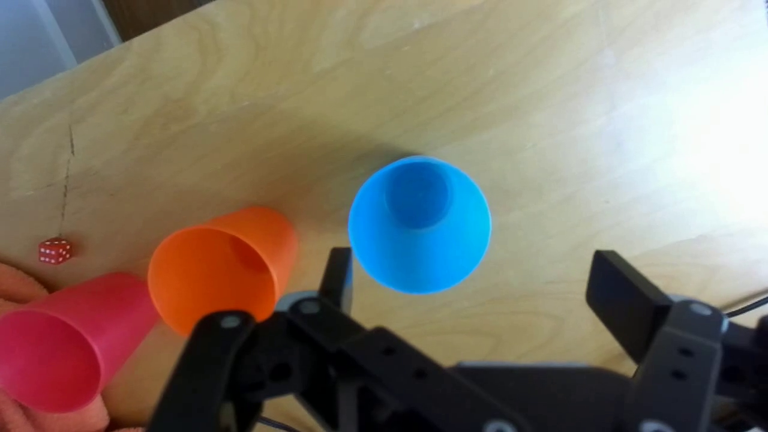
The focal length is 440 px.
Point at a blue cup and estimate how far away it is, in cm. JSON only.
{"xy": [420, 252], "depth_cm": 28.5}
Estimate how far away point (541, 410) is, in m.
0.08
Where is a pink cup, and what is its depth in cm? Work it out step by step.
Pixel: (114, 324)
Edges: (56, 292), (96, 396)
Apparent size = sqrt((96 - 56)^2 + (396 - 292)^2) = 111 px
Real size ≈ 7.3 cm
Depth = focal length * real size / apparent size = 440 * 7.3 / 111 = 28.9 cm
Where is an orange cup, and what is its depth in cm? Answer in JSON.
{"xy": [210, 276], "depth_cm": 29.7}
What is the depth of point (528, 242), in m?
0.32
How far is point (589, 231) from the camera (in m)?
0.32
